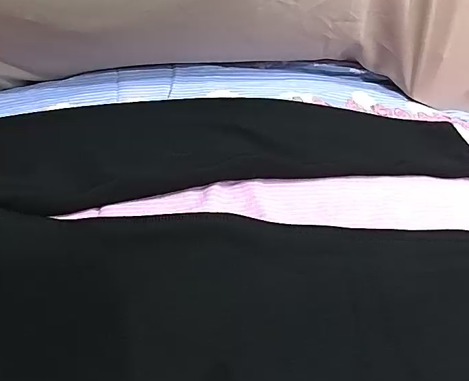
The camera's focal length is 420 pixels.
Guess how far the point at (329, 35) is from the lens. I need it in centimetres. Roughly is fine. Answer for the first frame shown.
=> 50 centimeters.
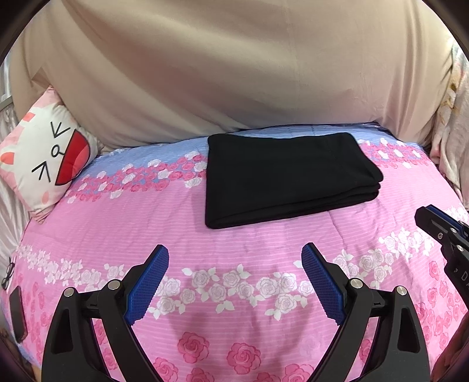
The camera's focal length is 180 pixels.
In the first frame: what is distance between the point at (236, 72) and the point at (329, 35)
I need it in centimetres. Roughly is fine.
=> 13 centimeters.
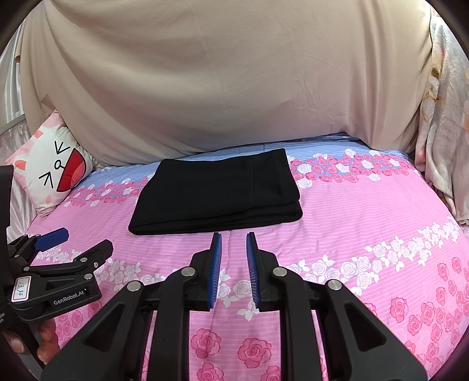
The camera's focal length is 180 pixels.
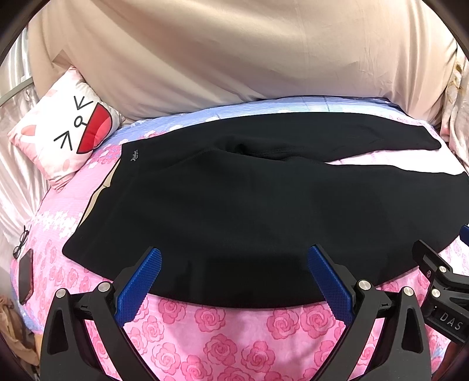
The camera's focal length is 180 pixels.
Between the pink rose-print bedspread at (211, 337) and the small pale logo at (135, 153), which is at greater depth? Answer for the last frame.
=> The small pale logo.
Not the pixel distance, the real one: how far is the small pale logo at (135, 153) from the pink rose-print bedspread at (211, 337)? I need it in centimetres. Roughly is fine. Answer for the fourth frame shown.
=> 40 centimeters.
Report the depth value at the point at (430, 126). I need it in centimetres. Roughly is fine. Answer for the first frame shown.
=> 48 centimeters.
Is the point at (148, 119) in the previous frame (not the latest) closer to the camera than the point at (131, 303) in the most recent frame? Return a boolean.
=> False
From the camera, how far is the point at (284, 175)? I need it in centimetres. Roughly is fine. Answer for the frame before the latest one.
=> 29 centimeters.
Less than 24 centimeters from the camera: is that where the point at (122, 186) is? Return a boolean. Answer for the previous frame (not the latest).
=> False
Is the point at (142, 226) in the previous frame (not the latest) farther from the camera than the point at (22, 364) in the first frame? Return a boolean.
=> True
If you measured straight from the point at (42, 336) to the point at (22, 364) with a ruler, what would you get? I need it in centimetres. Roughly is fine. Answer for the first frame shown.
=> 2 centimeters.
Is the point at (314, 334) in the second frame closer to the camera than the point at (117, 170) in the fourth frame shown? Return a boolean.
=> True
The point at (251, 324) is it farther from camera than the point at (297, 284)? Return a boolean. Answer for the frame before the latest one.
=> True
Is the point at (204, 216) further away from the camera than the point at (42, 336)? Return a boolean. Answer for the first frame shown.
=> True
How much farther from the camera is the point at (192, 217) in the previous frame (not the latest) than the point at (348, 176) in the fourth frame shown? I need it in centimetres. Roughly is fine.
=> 5 centimeters.
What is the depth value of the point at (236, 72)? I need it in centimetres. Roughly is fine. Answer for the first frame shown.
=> 54 centimeters.
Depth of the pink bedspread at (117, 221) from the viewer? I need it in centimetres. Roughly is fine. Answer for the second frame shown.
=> 29 centimeters.
